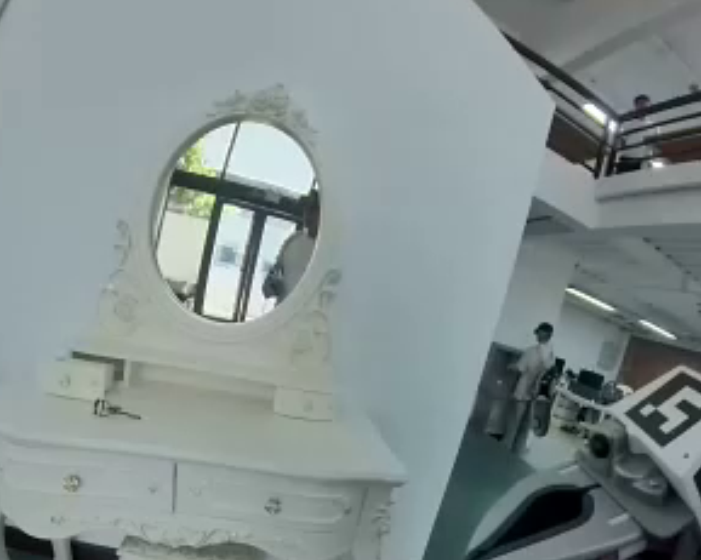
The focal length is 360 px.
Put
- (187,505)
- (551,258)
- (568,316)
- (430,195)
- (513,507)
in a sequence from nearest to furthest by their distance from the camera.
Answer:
(513,507), (187,505), (430,195), (551,258), (568,316)

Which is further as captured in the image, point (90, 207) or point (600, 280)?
point (600, 280)

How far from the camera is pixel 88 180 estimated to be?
109.8 centimetres

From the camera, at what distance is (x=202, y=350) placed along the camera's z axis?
1.131 metres

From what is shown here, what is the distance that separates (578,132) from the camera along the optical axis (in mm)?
3732

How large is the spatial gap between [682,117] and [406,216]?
4.164 metres

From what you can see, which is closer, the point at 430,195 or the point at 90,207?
the point at 90,207

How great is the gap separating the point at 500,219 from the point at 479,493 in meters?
2.119

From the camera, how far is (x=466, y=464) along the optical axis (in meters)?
2.835

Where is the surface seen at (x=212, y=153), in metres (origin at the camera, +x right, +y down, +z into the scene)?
(-0.441, -0.417, 1.204)

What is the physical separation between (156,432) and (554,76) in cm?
457.5

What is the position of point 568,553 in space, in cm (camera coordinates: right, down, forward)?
(11.8, 14.1, 13.6)

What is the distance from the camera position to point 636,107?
3.768 m

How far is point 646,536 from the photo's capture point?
0.401ft

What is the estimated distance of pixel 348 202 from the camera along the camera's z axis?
1268mm

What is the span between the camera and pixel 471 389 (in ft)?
4.701

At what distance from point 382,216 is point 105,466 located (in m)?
1.087

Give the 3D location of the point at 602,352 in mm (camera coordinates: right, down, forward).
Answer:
(4266, 1011, 5285)

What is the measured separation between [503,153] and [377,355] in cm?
95.0

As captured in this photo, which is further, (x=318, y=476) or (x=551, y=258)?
(x=551, y=258)

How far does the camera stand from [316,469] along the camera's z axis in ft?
2.439

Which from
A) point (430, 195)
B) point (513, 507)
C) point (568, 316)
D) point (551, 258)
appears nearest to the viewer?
point (513, 507)

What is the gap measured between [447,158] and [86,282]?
1.288 meters
